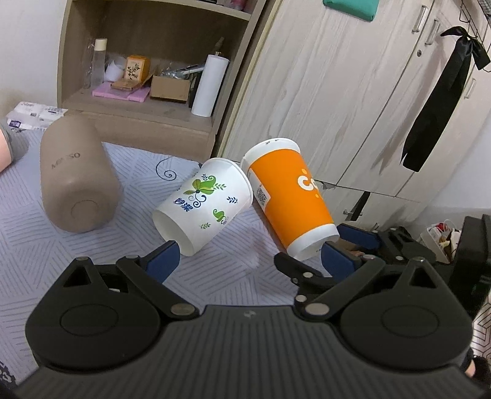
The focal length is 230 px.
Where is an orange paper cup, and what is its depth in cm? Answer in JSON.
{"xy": [285, 190], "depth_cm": 24.5}
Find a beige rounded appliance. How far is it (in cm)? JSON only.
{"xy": [80, 189], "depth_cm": 14.2}
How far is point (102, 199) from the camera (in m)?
0.163
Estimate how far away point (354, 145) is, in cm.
61.5
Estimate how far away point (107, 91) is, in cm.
53.9
